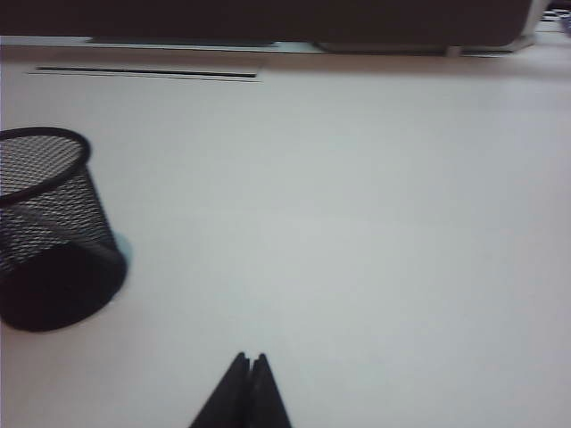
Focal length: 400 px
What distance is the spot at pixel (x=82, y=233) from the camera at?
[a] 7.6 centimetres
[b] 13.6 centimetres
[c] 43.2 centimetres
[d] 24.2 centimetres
d
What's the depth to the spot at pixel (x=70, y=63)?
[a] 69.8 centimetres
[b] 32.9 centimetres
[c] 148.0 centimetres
a
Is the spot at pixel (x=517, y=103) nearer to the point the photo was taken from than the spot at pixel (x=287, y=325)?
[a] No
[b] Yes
a
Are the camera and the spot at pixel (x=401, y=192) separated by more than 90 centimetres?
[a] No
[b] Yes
a
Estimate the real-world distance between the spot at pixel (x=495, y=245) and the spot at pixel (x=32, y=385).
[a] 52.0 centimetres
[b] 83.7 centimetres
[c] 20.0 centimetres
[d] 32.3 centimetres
d
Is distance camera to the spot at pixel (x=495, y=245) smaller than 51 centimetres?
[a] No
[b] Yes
b
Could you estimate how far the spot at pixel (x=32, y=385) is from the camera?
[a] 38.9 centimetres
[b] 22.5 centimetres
b
